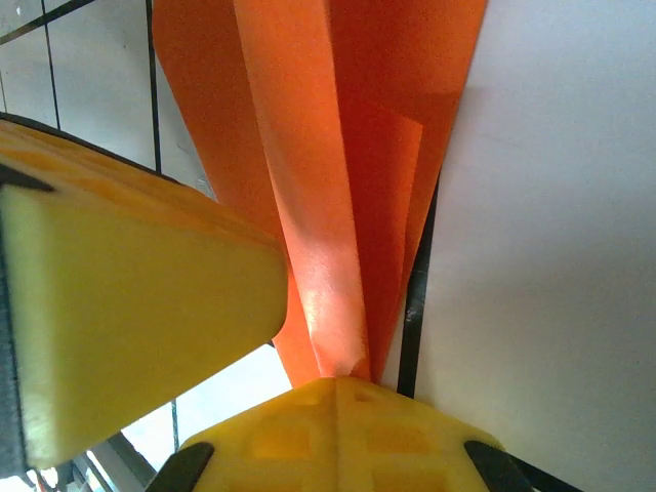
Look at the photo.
**Question:** When you look at this picture and think about how far things are from the camera, which would you say is nearer, the spot at pixel column 133, row 462 or the spot at pixel column 569, row 447?
**Answer:** Closer: the spot at pixel column 569, row 447

**Question:** Looking at this photo, what's the depth of the spot at pixel column 500, row 282?
**Answer:** About 6.6 cm from the camera.

**Question:** What distance separates the spot at pixel column 569, row 447 from the spot at pixel column 447, row 201?
**Answer:** ~4.4 cm

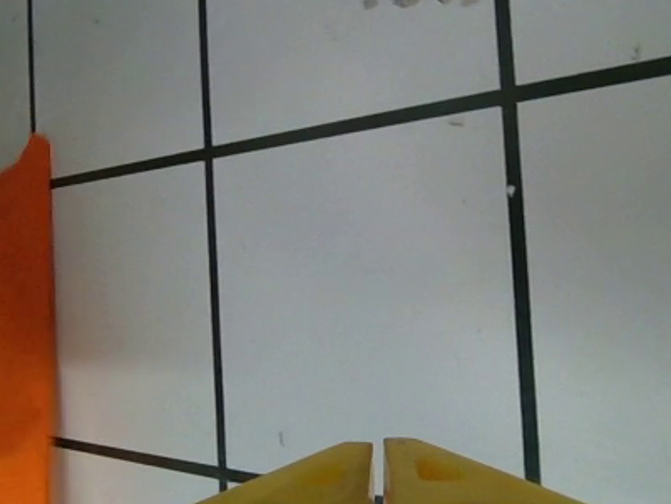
**Question:** When you look at this picture and think about how far things are from the camera, which would you say is nearer, the spot at pixel column 379, row 310 or the spot at pixel column 236, row 169?
**Answer:** Closer: the spot at pixel column 379, row 310

**Question:** Looking at this photo, what's the depth of the spot at pixel column 491, row 2?
**Answer:** About 15.4 cm from the camera.

**Question:** What distance separates the spot at pixel column 414, row 171 from the spot at pixel column 665, row 318?
**Answer:** ~6.8 cm

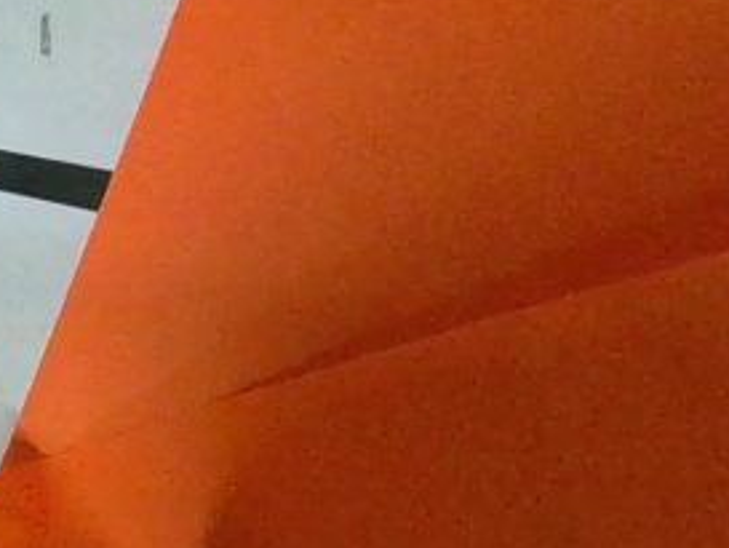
**Question:** Looking at this photo, what's the depth of the spot at pixel column 562, row 252?
**Answer:** About 7.2 cm from the camera.

**Question:** What distance separates the spot at pixel column 190, row 426 from the spot at pixel column 511, row 265?
**Answer:** ~3.1 cm

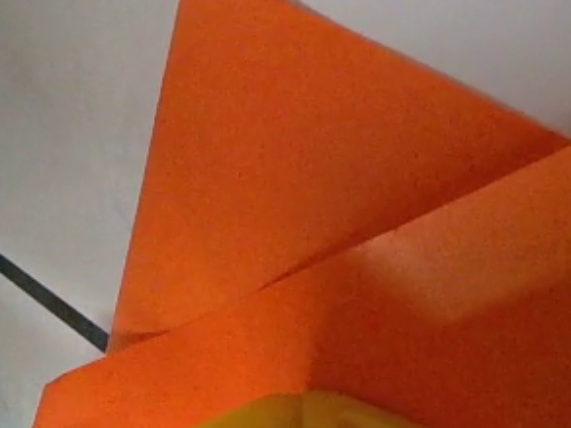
**Question:** Looking at this photo, what's the depth of the spot at pixel column 566, row 182?
**Answer:** About 6.6 cm from the camera.

**Question:** What distance separates the spot at pixel column 566, row 182 from the spot at pixel column 296, row 133?
**Answer:** ~3.2 cm

